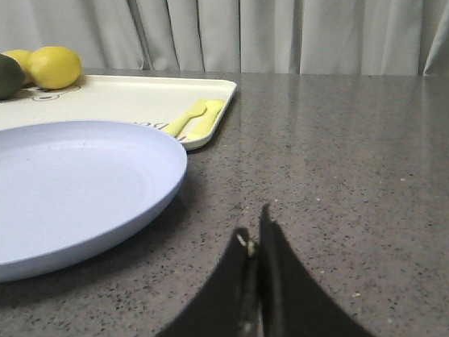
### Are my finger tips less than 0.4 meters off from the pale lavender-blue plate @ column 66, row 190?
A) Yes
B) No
A

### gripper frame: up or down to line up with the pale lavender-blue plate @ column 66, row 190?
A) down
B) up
A

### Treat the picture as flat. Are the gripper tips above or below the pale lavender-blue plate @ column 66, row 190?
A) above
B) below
B

